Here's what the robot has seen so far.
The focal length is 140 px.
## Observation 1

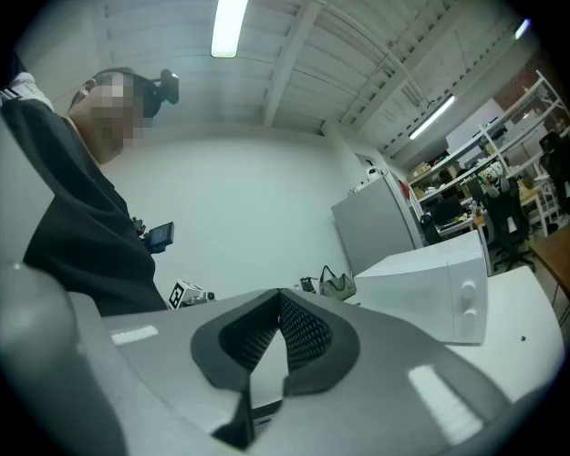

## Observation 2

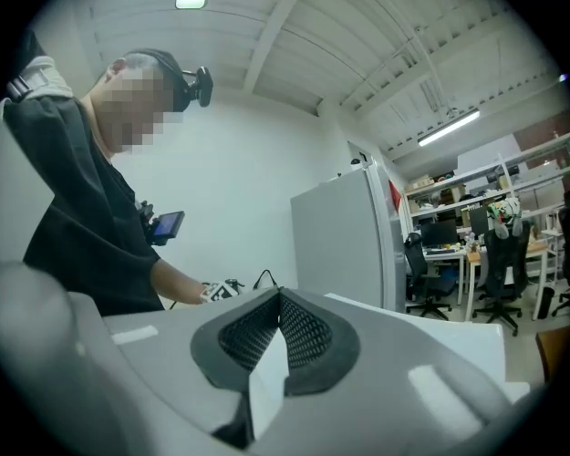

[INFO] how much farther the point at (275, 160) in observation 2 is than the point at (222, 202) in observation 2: 22 centimeters
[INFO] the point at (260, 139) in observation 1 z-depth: 131 centimeters
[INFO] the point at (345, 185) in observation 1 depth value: 149 centimeters
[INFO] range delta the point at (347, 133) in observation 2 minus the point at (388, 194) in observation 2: 68 centimeters
